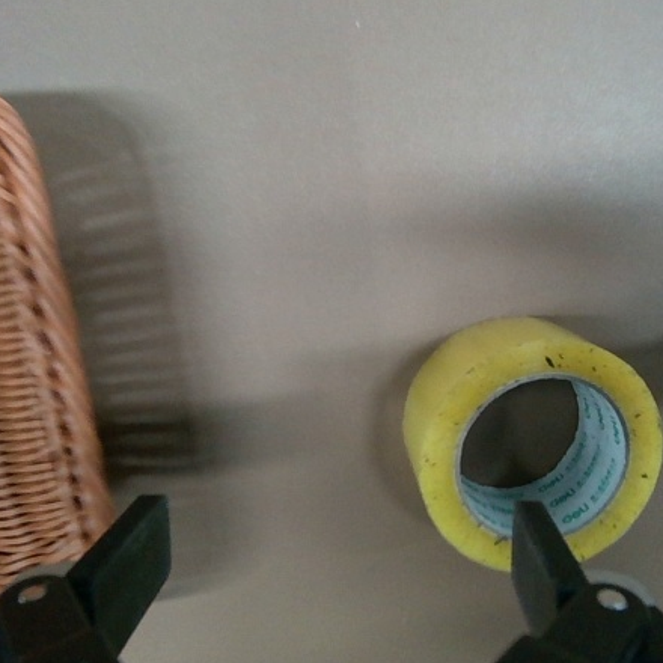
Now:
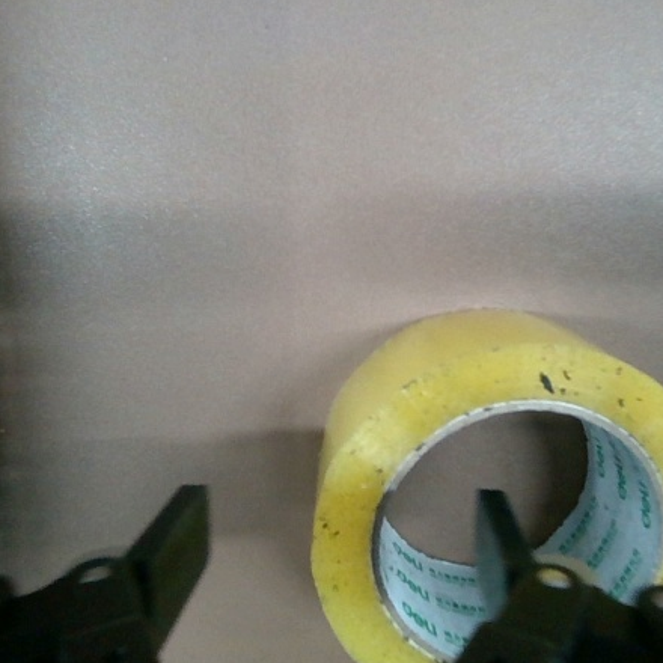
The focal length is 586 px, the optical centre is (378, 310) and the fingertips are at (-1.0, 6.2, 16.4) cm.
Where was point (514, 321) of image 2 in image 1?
[524, 324]
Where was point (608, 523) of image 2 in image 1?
[595, 447]
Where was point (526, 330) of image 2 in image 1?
[533, 330]
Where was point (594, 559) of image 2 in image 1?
[588, 470]
